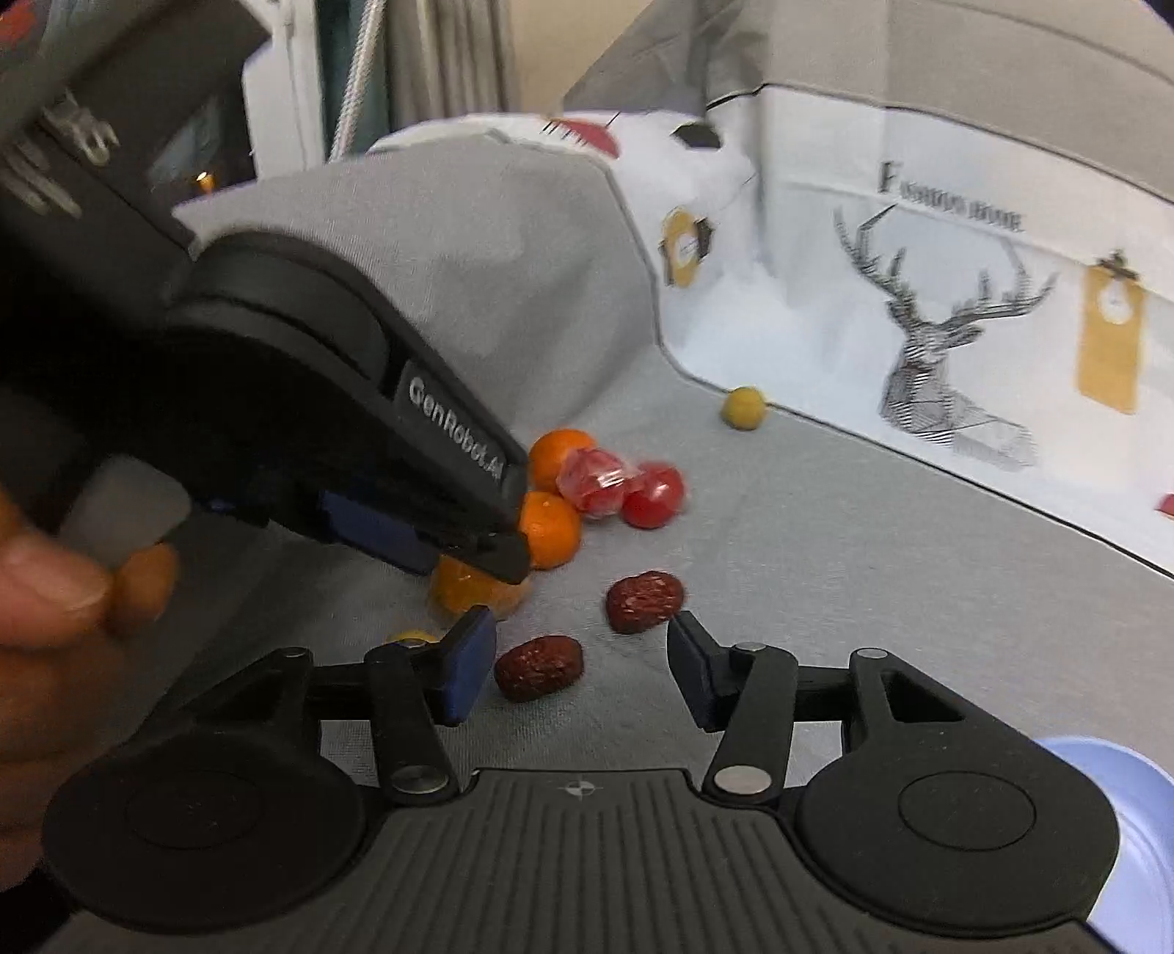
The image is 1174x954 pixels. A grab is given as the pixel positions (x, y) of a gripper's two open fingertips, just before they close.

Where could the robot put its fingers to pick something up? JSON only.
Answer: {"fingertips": [[704, 412], [781, 423]]}

